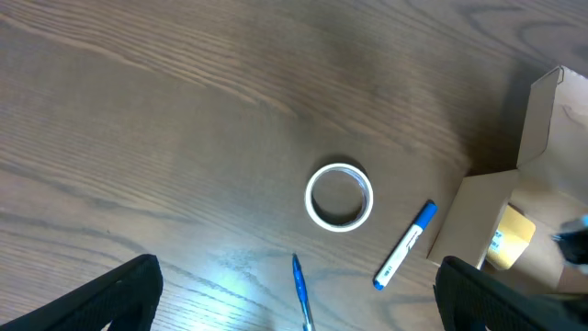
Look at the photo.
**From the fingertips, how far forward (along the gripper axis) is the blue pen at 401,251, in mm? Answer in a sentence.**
Projected onto the approach axis, the distance from the fingertips to the blue pen at 401,251 comes to 242 millimetres.

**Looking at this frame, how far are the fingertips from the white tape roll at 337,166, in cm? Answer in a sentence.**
The white tape roll at 337,166 sits 31.9 centimetres from the gripper's fingertips.

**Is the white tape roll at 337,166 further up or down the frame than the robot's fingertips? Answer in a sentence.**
In the frame, the white tape roll at 337,166 appears further up.

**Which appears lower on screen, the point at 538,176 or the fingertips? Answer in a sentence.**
In the picture, the fingertips appear lower than the point at 538,176.

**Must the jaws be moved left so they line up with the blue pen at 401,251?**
no

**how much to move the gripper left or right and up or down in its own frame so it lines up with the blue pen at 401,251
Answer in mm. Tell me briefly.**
Move 143 millimetres right and 210 millimetres down.

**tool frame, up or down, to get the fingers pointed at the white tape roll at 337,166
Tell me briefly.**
Shift down.

